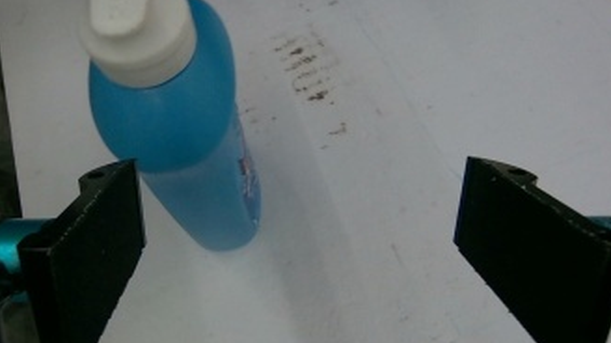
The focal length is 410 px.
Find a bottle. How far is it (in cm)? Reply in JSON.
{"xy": [151, 30], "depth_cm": 11.7}
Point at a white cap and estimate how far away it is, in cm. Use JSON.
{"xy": [140, 54], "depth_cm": 11.8}
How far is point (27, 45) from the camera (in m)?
0.36
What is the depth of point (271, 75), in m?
0.33
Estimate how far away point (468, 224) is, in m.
0.10
